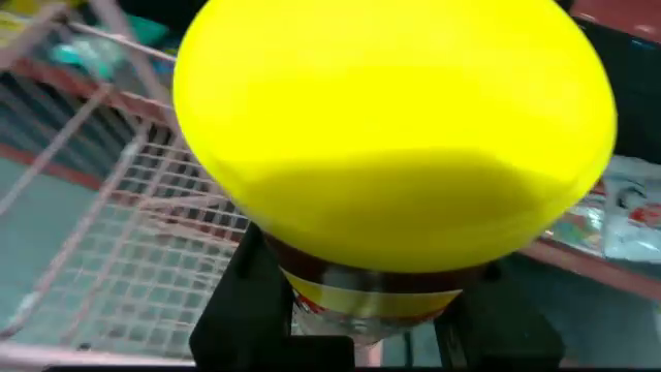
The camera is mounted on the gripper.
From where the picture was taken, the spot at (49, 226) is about 40.7 inches away.
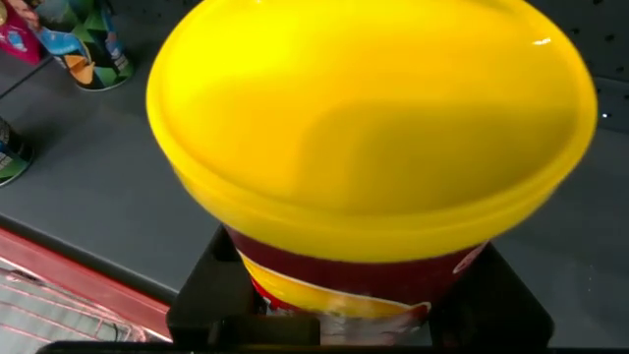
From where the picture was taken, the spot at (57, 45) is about 11.8 inches away.
